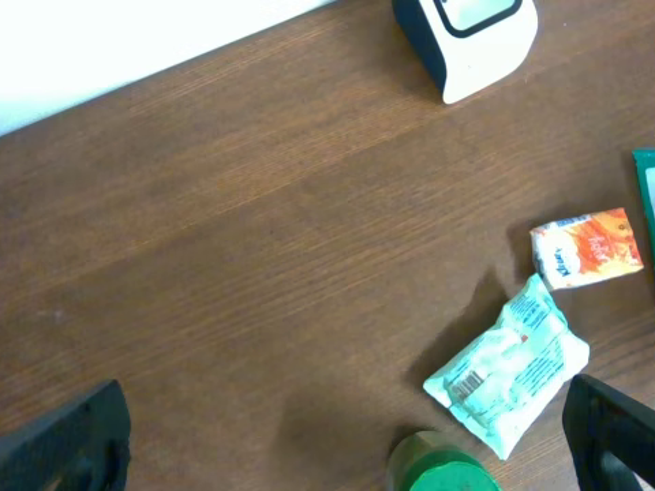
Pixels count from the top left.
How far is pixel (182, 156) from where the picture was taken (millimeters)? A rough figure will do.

403 millimetres.

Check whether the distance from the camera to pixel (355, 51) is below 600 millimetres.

yes

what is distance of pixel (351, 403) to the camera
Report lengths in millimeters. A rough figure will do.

That's 360 millimetres.

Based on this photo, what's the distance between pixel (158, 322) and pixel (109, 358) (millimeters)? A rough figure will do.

Around 48 millimetres.

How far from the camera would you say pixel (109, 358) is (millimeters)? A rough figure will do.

It's 372 millimetres away.

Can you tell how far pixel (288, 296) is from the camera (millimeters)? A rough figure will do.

Maybe 377 millimetres.

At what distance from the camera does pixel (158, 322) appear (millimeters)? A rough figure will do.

It's about 376 millimetres away.

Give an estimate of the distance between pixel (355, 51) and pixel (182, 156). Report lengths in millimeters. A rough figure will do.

approx 188 millimetres

